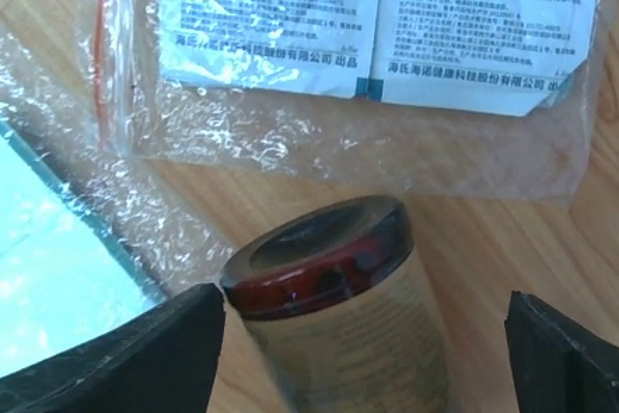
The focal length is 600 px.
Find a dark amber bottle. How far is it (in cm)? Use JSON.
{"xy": [328, 291], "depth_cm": 11.8}
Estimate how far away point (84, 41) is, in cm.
14.4
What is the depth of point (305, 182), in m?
0.156
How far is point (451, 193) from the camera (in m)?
0.156
